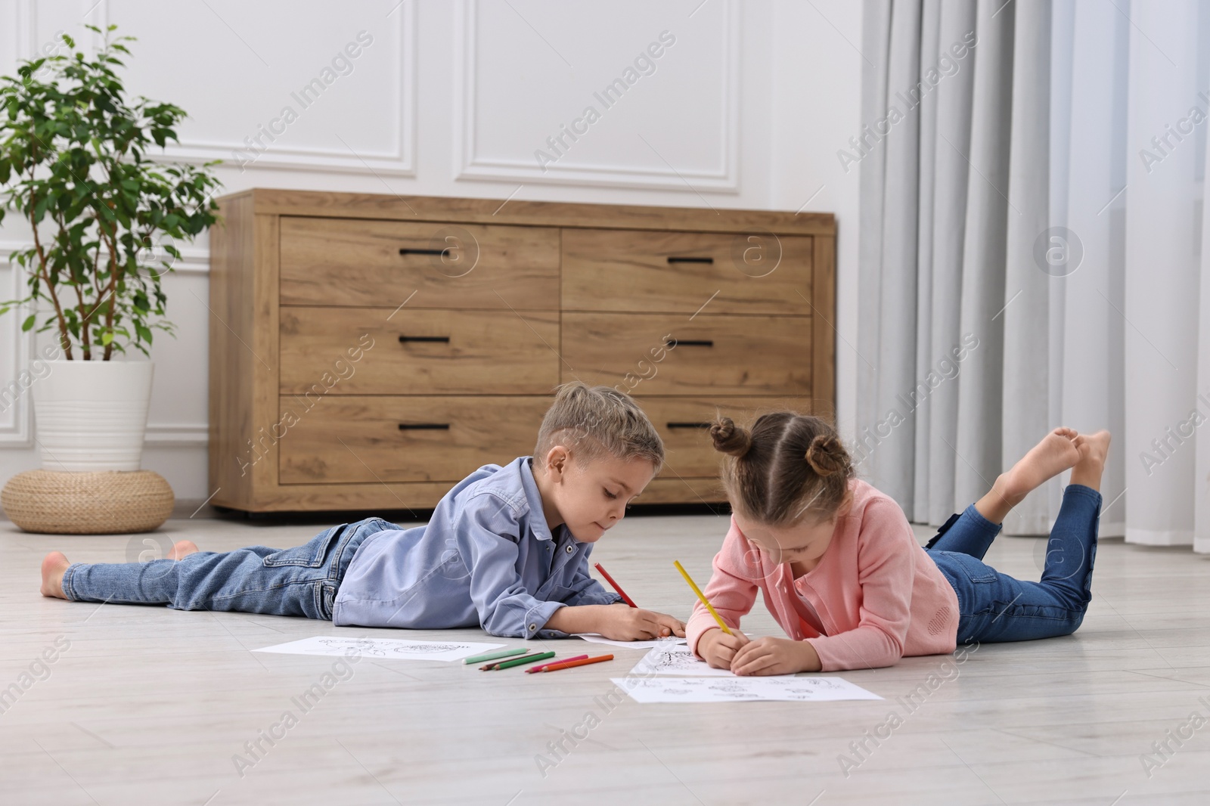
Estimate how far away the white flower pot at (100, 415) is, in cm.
780.9
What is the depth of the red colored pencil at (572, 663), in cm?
568.7
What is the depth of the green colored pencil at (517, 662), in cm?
580.1
